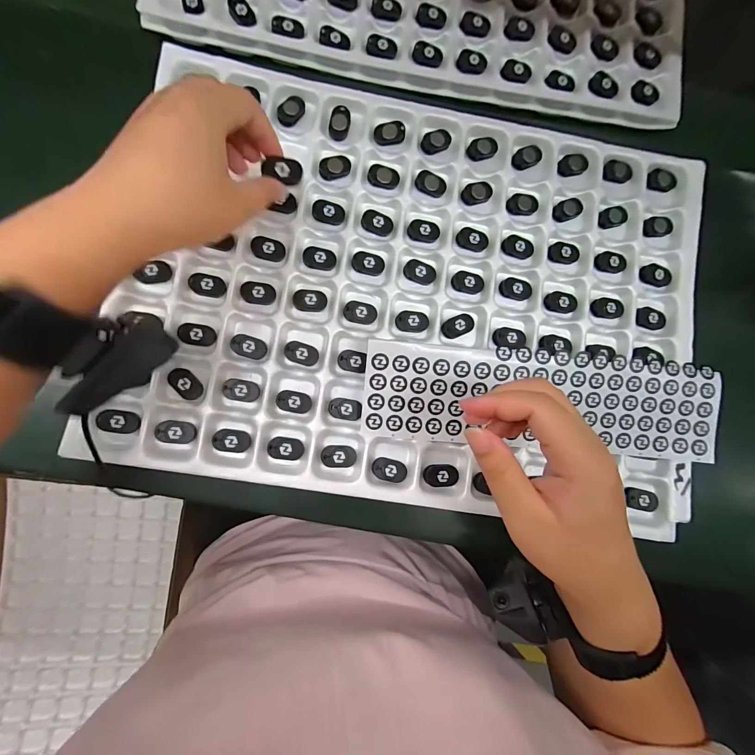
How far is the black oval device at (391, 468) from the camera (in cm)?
30.3
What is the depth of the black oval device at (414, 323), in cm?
31.8
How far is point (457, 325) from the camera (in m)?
0.316
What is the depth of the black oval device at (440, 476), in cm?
30.2
